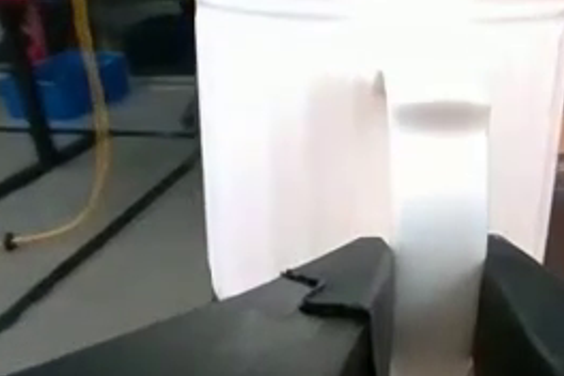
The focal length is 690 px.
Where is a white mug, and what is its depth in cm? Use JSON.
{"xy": [385, 56], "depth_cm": 11.9}
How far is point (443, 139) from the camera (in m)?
0.10
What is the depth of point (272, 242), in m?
0.13
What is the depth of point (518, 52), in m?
0.13
